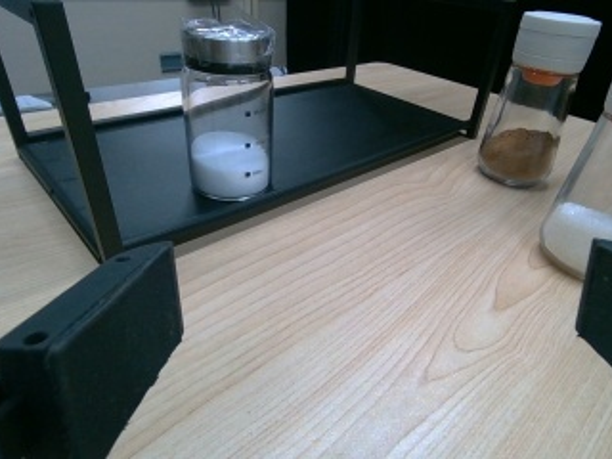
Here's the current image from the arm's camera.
In this image, the depth of the spot at (x=547, y=347) is roughly 20.9 cm.
Seen from the camera, the spot at (x=211, y=52) lies at a depth of 25.2 cm.
The estimated depth of the spot at (x=370, y=205) from the camera is 32.0 cm.
The distance separating the spot at (x=370, y=205) and the spot at (x=152, y=234) is roughly 15.7 cm.
Seen from the camera, of the spot at (x=423, y=274) and the spot at (x=377, y=152) the further one is the spot at (x=377, y=152).
